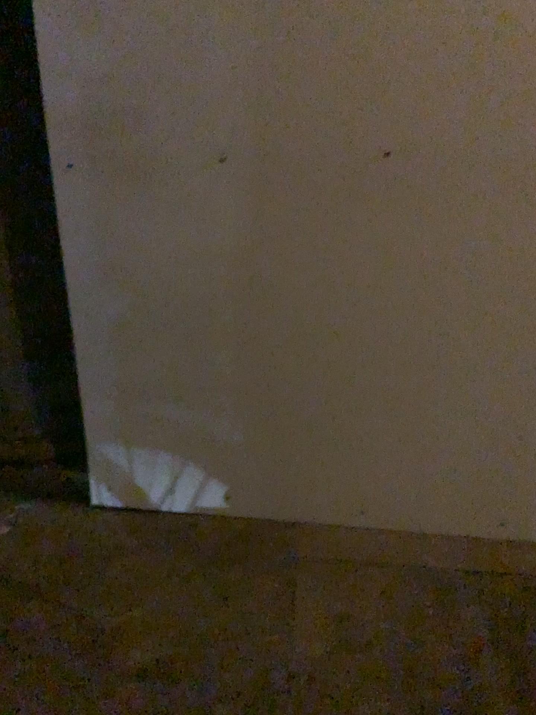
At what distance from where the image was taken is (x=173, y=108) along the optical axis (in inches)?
57.6

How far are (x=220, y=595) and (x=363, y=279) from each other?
92cm

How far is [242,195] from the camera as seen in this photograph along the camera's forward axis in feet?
5.02

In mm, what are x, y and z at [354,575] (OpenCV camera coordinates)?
(243, 625, 1658)

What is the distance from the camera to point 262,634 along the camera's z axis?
1479 millimetres

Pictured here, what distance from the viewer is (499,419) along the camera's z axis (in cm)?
169

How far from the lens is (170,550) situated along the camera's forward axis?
175 cm

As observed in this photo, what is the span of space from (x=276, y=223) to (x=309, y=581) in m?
0.97

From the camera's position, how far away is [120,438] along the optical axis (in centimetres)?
187

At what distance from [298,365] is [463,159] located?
2.25 feet

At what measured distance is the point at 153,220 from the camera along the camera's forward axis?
158 centimetres

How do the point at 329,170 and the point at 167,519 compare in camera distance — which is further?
the point at 167,519

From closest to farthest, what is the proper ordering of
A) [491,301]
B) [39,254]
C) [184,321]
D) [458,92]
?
[458,92] < [491,301] < [184,321] < [39,254]

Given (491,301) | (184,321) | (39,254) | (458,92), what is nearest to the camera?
(458,92)

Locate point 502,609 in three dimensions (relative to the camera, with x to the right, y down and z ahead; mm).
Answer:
(613, 674, 1556)

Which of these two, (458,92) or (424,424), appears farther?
(424,424)

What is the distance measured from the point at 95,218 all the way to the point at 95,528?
0.94 metres

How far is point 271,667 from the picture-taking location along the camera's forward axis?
140 cm

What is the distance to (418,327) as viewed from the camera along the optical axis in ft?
5.31

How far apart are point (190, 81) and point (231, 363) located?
2.44 feet

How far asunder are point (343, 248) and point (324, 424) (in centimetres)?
53

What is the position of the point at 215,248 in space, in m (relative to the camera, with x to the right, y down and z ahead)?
(-0.14, -0.27, 1.59)

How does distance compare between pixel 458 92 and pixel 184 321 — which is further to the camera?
pixel 184 321
